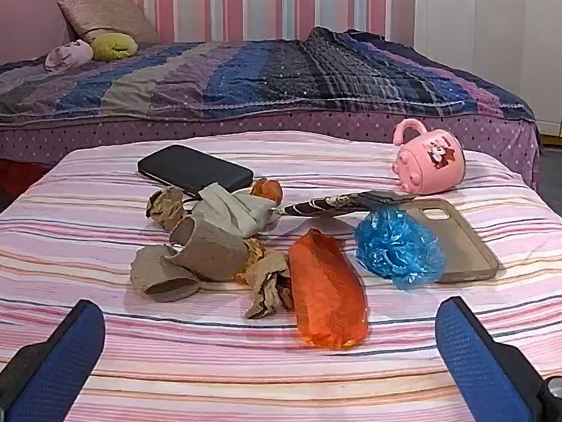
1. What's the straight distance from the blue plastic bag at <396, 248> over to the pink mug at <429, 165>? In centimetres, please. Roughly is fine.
approximately 19cm
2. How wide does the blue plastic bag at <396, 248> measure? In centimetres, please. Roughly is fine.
approximately 5cm
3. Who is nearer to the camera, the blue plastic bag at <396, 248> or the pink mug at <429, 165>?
the blue plastic bag
